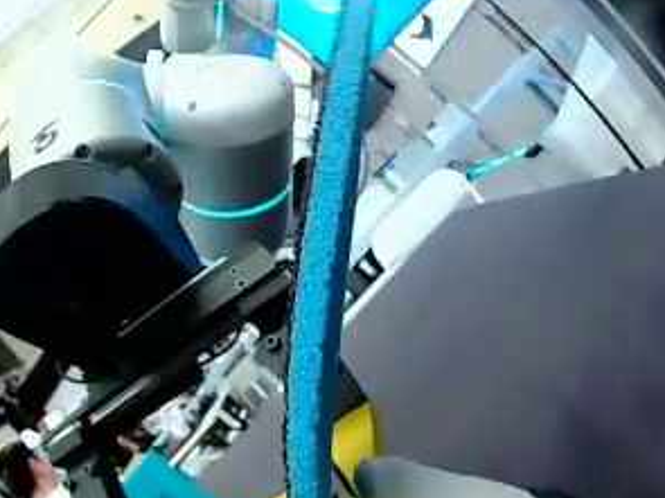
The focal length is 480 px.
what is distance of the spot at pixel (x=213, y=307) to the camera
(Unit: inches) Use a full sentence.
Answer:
The z-distance from the camera to the spot at pixel (x=213, y=307) is 6.9 inches.
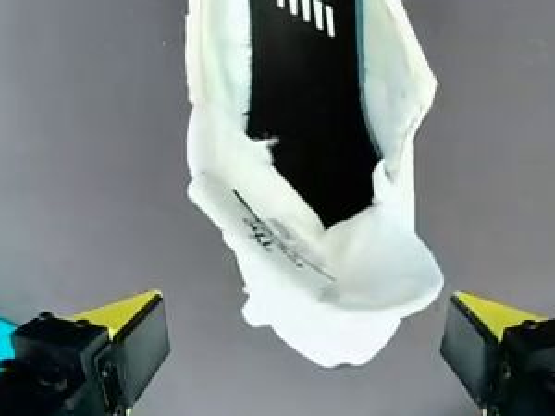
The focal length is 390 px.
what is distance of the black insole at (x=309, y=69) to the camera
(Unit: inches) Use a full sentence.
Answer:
The z-distance from the camera to the black insole at (x=309, y=69) is 7.1 inches.
